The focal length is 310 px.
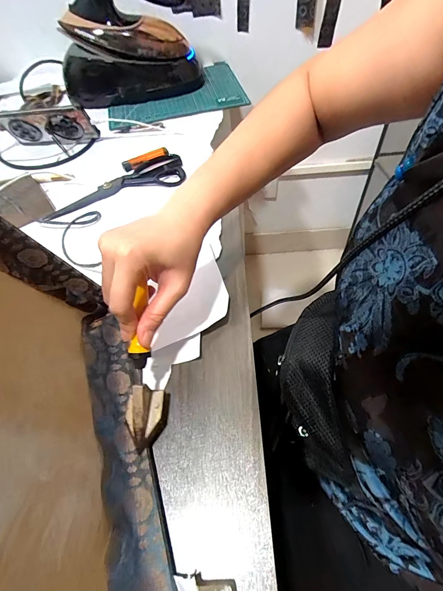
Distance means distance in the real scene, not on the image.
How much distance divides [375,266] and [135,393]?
0.223 m

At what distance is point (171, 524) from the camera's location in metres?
0.266

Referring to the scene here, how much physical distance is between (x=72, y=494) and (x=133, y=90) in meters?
0.738

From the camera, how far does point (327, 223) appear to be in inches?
49.99

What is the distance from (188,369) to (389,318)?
0.207 m

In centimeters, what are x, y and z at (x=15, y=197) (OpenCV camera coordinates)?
(-31.4, -15.0, 47.7)

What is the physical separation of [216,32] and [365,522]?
0.977 m

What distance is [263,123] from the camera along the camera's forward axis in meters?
0.322

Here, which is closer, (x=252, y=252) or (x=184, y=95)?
(x=184, y=95)

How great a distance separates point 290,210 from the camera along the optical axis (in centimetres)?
120.6

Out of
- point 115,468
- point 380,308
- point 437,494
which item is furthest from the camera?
point 115,468

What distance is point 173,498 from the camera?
277 millimetres

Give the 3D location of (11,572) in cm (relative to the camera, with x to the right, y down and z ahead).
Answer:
(-11.1, 14.6, 16.6)

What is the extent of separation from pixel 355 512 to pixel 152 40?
86.1 cm

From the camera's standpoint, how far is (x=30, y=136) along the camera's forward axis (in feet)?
1.936

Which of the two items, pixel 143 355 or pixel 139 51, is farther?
pixel 139 51

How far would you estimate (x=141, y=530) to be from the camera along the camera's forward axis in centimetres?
24.6

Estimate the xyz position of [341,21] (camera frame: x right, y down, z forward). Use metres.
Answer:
(0.285, -0.651, 0.746)

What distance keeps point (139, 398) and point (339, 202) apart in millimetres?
1155

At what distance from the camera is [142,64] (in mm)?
646

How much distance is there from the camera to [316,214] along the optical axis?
1.236 metres

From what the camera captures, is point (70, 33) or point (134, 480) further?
point (70, 33)

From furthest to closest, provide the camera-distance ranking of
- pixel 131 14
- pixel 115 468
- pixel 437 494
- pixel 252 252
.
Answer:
1. pixel 252 252
2. pixel 131 14
3. pixel 115 468
4. pixel 437 494
